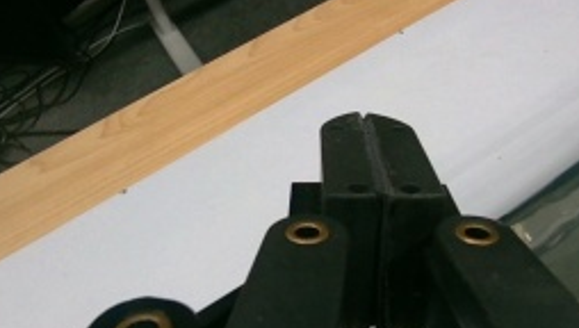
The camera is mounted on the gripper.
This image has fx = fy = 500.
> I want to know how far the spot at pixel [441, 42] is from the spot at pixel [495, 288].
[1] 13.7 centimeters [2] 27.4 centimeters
2
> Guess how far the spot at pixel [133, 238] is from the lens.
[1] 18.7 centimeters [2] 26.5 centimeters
2
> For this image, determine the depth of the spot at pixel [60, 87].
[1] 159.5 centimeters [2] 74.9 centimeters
1
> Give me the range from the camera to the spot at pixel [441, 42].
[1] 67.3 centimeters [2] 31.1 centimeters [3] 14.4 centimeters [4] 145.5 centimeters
2
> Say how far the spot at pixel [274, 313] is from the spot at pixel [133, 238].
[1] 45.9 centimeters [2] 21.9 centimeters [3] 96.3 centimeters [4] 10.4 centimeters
2
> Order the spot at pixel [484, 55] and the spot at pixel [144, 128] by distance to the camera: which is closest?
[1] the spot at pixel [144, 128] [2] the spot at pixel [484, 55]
2
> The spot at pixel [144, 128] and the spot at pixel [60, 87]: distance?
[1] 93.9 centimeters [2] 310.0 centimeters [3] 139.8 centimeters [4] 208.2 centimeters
3
